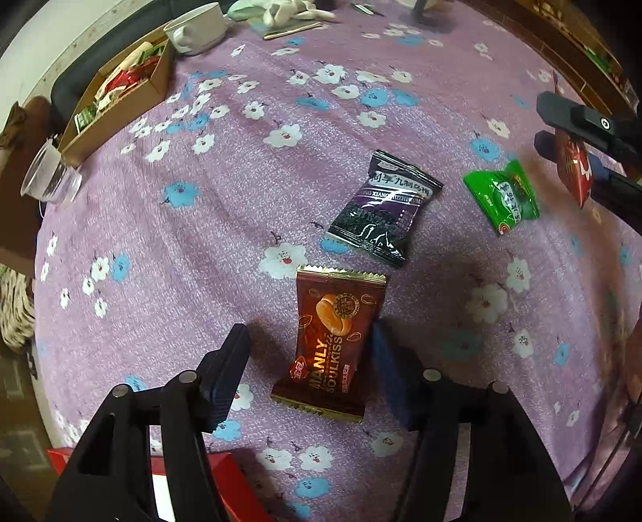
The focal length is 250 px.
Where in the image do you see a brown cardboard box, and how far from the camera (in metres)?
(133,100), 0.184 metres

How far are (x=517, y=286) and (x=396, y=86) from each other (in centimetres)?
18.0

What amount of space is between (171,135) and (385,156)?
18.5cm

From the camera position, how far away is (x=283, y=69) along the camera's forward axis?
177 mm

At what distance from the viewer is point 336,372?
105 mm

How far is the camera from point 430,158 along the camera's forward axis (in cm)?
14.1

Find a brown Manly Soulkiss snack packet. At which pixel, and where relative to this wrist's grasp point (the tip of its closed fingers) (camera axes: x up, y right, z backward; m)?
[330, 345], offset (-0.001, 0.010, 0.026)

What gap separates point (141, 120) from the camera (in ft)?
0.66

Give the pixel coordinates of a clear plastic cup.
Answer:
(50,176)

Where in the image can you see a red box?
[225, 478]

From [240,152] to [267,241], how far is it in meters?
0.07

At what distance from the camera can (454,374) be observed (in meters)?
0.11

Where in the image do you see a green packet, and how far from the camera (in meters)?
[503,195], 0.119 meters

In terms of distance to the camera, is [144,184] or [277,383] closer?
[277,383]

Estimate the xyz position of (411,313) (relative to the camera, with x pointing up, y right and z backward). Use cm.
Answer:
(-2.7, 5.5, -12.2)

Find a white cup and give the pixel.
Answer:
(197,28)

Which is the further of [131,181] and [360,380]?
[131,181]

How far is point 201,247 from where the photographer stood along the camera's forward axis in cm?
14.5

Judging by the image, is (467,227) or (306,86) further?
(306,86)

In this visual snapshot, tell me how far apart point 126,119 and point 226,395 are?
12.55 inches

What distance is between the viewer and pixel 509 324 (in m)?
0.11

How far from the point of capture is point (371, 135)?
0.492ft

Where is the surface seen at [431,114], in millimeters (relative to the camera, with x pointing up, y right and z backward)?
(115, 95, -149)
